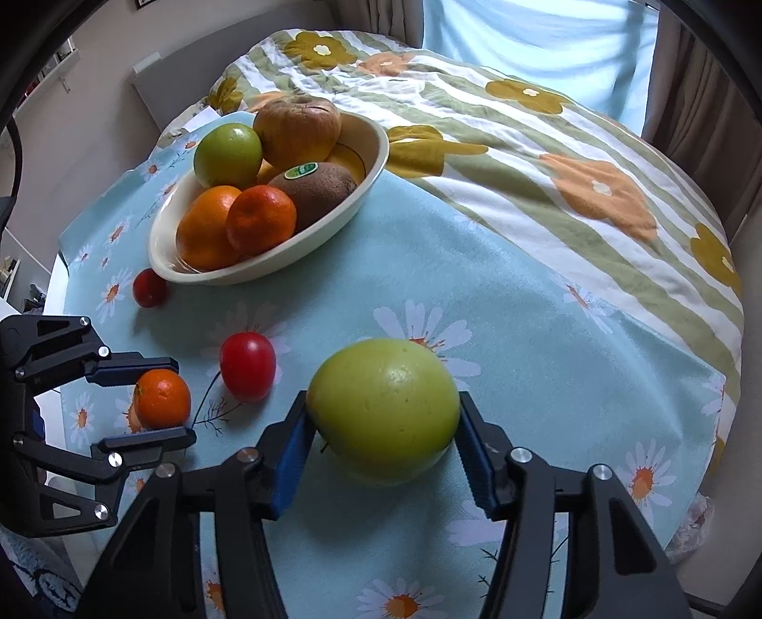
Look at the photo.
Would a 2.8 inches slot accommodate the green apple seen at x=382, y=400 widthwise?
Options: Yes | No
Yes
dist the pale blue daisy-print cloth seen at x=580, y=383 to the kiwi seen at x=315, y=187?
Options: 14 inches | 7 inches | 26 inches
7 inches
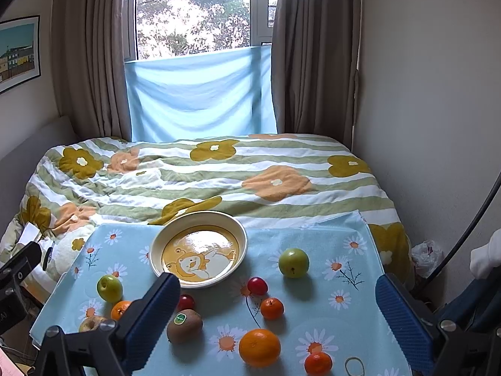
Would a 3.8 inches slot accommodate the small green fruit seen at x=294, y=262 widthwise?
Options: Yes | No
Yes
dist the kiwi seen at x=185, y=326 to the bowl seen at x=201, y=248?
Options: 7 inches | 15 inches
7 inches
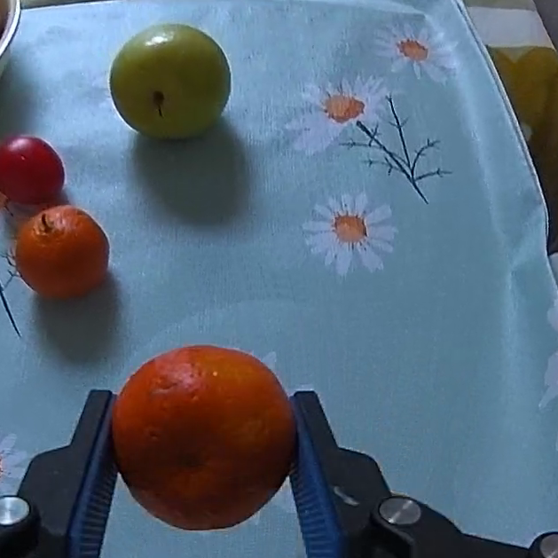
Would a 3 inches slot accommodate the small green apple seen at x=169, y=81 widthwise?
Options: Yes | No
Yes
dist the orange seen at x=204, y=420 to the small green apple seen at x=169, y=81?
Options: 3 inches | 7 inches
7 inches
